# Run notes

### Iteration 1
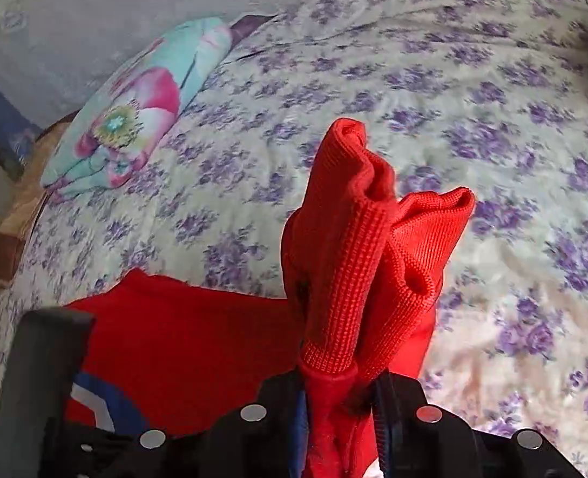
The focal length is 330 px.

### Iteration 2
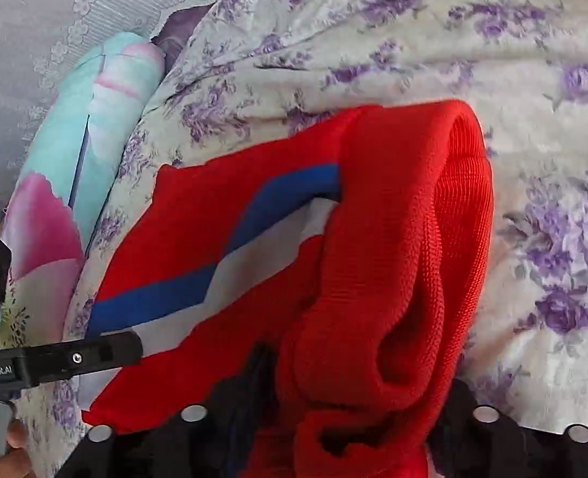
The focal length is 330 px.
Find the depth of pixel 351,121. about 10.3 cm
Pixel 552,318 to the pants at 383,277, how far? about 6.7 cm
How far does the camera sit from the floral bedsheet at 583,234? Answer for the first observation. about 18.6 cm
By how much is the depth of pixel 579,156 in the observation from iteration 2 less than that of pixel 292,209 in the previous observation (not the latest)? 22.8 cm
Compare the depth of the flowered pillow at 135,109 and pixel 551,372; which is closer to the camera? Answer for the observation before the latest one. pixel 551,372
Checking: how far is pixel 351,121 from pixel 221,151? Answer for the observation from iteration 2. about 15.9 cm
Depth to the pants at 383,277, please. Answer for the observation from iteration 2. about 6.9 cm
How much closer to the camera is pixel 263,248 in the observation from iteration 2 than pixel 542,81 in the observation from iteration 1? 18.2 cm
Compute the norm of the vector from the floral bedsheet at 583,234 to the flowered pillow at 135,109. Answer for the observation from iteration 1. about 62.1 cm
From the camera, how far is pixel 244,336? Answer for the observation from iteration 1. about 25.6 cm
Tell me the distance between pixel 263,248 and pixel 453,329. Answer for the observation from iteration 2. about 6.5 cm
